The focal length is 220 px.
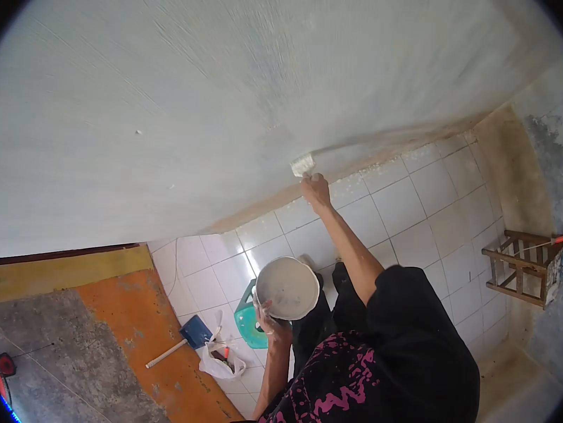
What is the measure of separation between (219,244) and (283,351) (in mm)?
1122

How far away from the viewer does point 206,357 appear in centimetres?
120.8

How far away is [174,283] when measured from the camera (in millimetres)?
1465

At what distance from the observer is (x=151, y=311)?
49.85 inches

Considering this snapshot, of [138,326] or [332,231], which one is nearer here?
[332,231]

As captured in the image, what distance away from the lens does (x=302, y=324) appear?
67.8 cm

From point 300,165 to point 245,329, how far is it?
80.8 centimetres

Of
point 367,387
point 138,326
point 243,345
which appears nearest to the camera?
point 367,387

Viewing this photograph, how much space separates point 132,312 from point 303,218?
133.5 cm

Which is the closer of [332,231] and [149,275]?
[332,231]

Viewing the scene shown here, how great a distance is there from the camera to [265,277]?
509 millimetres

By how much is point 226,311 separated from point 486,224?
1.992m

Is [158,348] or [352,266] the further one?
[158,348]

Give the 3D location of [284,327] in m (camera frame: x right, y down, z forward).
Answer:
(0.006, 0.264, 0.447)

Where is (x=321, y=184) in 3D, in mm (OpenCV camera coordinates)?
(97, -66, 517)

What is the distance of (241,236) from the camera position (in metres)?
1.423

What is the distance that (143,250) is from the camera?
4.786 feet

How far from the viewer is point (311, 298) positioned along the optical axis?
0.512 meters

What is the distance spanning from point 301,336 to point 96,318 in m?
1.202

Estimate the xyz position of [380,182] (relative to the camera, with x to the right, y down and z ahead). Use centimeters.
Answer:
(59.2, -17.5, 120.3)

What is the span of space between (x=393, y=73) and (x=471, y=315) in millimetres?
1615

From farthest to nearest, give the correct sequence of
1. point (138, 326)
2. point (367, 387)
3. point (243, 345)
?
point (243, 345), point (138, 326), point (367, 387)

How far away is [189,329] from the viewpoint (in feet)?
4.747
